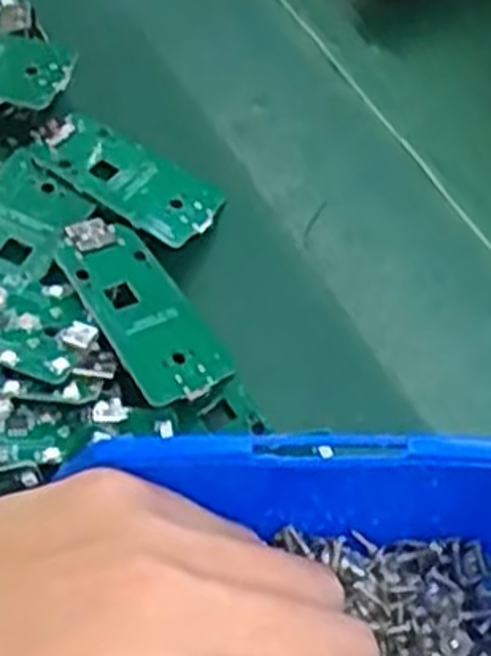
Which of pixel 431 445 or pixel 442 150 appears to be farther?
pixel 442 150

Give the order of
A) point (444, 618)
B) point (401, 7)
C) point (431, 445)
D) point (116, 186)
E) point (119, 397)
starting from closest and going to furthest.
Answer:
1. point (431, 445)
2. point (444, 618)
3. point (119, 397)
4. point (116, 186)
5. point (401, 7)

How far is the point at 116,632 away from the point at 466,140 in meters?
0.22

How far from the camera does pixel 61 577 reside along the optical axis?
19.9cm

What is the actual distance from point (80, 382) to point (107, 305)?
2.6cm

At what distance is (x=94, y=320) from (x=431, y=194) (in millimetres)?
117

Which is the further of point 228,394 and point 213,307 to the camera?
point 213,307

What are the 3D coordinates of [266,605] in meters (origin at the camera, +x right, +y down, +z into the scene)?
(0.004, 0.055, 0.201)

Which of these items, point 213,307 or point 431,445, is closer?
point 431,445

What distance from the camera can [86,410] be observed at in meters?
0.27

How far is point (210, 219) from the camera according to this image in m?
0.32

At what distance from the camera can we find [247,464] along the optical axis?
227 millimetres

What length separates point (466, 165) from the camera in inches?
13.14

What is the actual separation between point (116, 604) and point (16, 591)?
0.067ft

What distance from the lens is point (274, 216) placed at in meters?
0.32

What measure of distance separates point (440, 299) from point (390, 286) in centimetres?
1.6

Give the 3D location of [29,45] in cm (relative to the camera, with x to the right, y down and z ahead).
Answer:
(-7.1, -9.3, 33.0)

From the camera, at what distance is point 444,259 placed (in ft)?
1.01

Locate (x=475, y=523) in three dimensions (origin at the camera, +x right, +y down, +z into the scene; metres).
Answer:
(0.057, 0.048, 0.245)

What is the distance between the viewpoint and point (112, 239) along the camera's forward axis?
30.5 centimetres

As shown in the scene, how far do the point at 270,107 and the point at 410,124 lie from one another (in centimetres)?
4.9

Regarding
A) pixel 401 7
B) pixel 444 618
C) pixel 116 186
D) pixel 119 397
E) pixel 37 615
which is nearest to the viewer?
pixel 37 615

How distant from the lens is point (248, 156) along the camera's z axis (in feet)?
1.09
